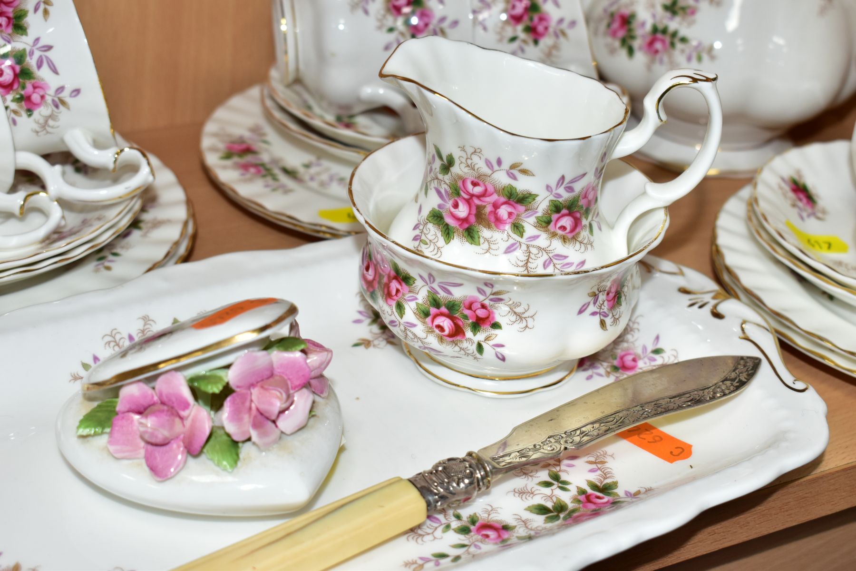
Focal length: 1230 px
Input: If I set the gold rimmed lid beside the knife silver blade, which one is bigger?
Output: knife silver blade
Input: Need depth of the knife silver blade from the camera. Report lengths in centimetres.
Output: 38.7
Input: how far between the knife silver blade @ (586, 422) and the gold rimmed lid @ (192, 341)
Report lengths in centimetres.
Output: 12.6
